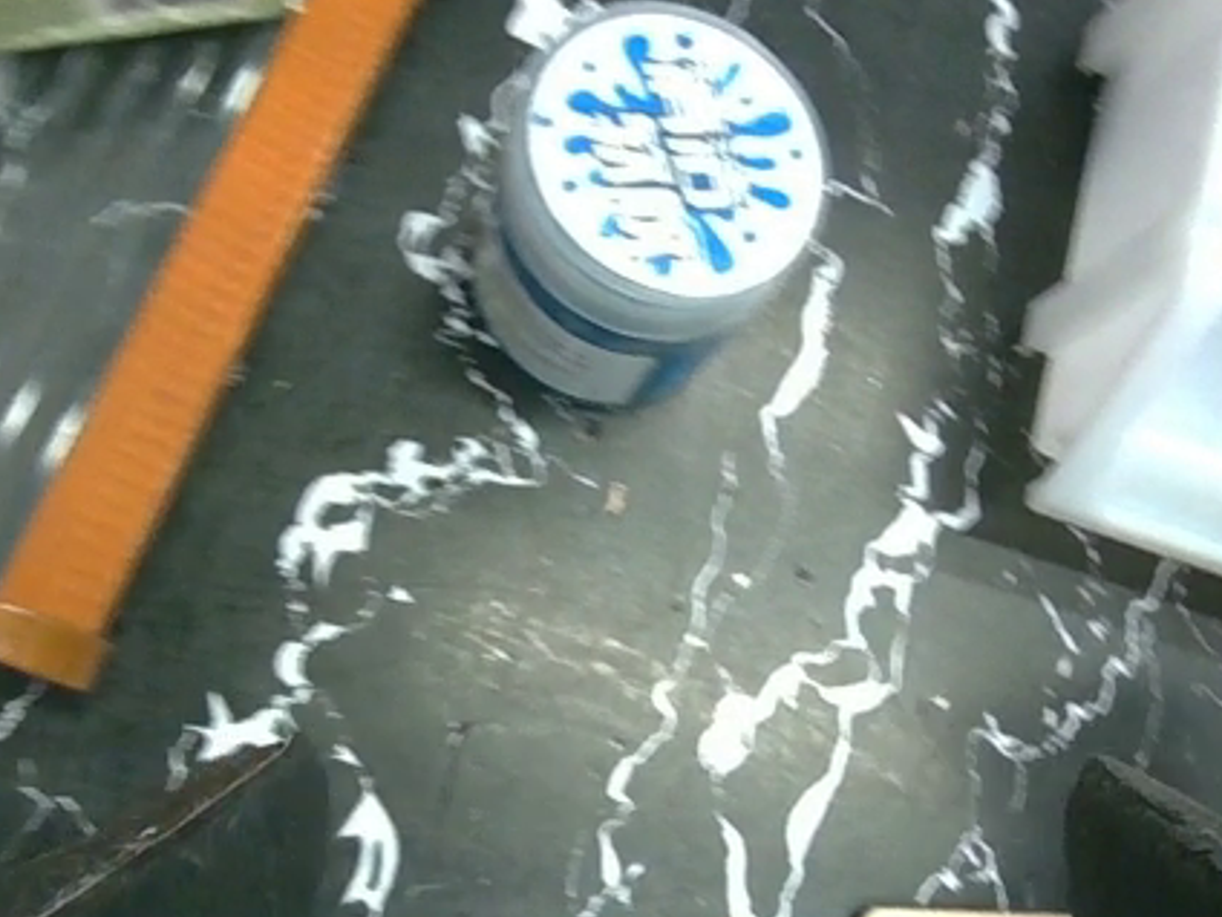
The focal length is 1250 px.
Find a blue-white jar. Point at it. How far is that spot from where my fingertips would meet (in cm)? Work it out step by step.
Where the fingertips would meet: pixel (686, 769), depth ≈ 14.9 cm
Blue-white jar: pixel (647, 177), depth ≈ 24.1 cm
Forward = object depth − fingertip depth = 24.1 − 14.9 = 9.2 cm
Right of the fingertips ≈ -0.9 cm
Down from the fingertips ≈ -10.4 cm
Straight-line distance = √(forward² + right² + down²) = √(9.2² + (-0.9)² + (-10.4)²) = 13.9 cm
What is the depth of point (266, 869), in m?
0.128
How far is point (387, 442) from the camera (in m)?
0.292
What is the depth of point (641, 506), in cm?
30.7
